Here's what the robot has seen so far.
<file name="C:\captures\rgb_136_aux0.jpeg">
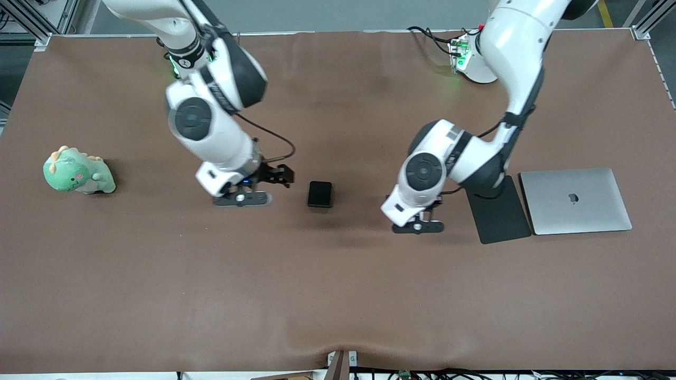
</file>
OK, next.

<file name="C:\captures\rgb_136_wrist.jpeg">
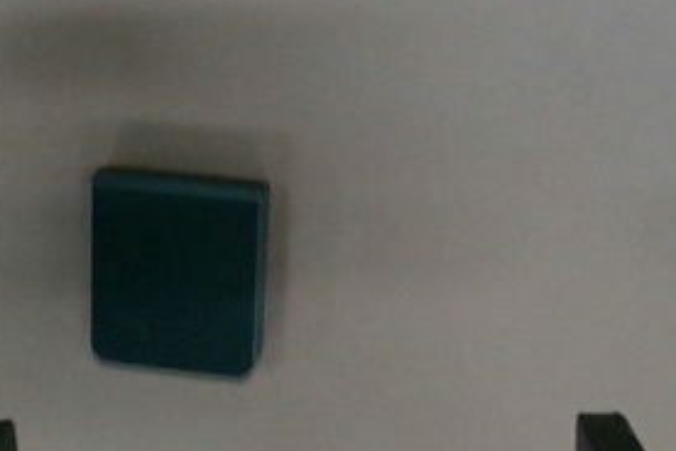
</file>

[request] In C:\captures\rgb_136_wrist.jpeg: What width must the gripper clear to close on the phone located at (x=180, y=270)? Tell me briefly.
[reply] 2.7 inches, roughly.
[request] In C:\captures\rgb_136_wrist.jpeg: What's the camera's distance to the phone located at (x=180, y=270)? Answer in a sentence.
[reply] Its depth is about 14.7 inches.
